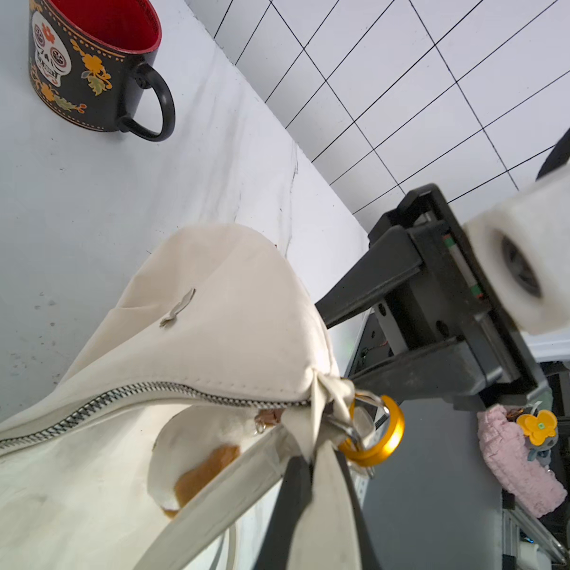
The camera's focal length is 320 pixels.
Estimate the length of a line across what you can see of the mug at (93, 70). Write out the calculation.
Actual span ≈ 12.4 cm
Edge pixels: (29, 70), (155, 70)
Span in pixels = 155 - 29 = 126 px
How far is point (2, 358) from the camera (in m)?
0.256
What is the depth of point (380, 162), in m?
0.612
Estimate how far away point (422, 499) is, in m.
0.534
